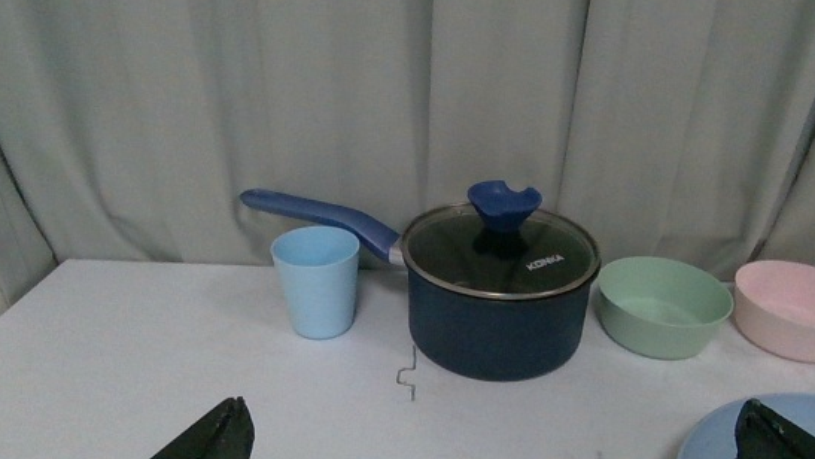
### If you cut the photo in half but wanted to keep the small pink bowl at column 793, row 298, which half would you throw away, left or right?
left

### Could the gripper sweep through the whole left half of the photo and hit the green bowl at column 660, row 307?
no

